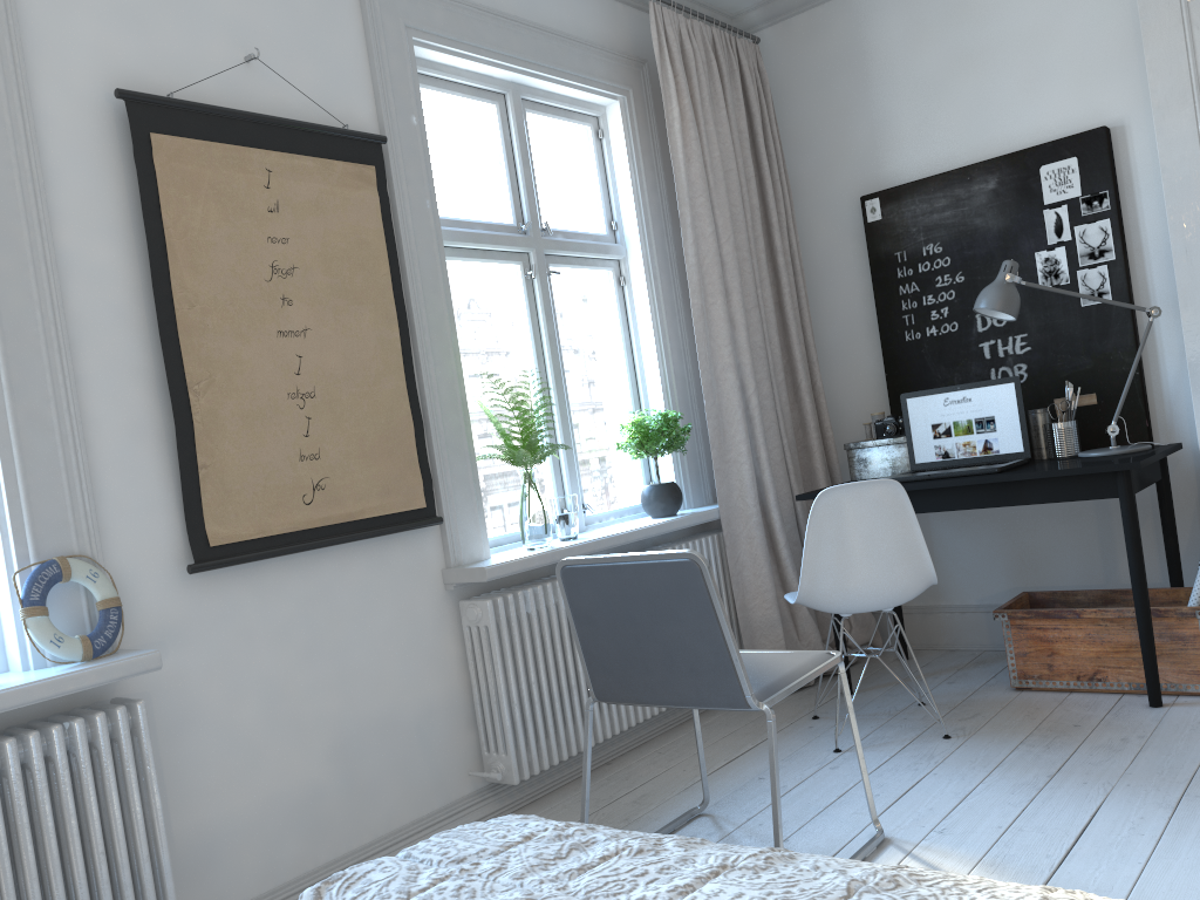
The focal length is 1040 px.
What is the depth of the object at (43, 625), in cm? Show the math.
Endpoints: (19, 609), (122, 609)
Real span ≈ 21.5 cm
Apparent span = 122 - 19 = 103 px
Depth = focal length × real span / apparent span = 1040 × 21.5 / 103 = 217.1 cm
